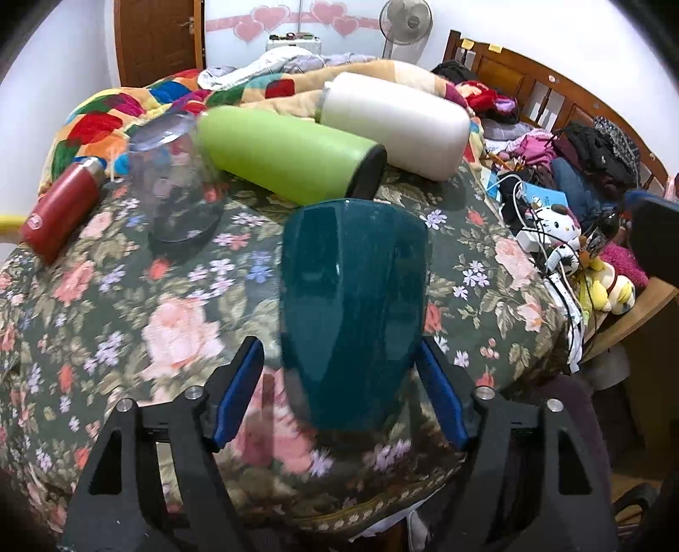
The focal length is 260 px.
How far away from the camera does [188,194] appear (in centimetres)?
15.6

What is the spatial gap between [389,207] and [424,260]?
0.087 feet

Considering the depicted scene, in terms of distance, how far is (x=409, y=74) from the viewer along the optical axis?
516 mm

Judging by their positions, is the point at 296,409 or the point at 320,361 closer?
the point at 320,361

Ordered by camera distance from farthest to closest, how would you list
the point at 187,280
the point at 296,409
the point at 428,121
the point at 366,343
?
the point at 428,121 > the point at 187,280 > the point at 296,409 > the point at 366,343

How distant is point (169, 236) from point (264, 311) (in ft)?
0.33

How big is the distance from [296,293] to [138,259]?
156 millimetres

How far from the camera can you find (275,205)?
203 mm

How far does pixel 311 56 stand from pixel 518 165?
79.4 centimetres

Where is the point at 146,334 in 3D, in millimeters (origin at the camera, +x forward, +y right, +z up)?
(132, -127, -40)

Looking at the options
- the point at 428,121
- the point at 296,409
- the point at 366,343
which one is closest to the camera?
the point at 366,343

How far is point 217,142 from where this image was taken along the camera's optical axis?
180 millimetres

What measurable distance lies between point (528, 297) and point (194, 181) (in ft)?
0.92

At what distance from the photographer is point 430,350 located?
0.10 metres

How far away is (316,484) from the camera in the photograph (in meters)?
0.10

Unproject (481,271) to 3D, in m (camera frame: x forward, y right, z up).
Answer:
(0.189, 0.113, 0.001)

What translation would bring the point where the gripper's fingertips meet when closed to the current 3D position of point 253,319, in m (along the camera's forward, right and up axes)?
(0.019, -0.053, 0.007)

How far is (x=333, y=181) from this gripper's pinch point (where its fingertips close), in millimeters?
94

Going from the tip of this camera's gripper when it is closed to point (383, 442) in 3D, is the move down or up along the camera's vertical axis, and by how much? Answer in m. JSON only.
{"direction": "down", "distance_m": 0.056}

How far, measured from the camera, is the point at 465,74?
35.35 inches

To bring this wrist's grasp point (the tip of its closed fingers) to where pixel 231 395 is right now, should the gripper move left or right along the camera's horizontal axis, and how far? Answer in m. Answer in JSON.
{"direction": "left", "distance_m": 0.036}

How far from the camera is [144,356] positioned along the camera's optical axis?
12.4 centimetres

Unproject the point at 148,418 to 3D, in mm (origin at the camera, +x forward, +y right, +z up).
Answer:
(58, -63, -47)

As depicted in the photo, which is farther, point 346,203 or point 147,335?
point 147,335

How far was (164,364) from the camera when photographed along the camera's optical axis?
4.89 inches

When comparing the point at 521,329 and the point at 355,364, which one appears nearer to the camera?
the point at 355,364

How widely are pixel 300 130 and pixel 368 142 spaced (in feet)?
0.17
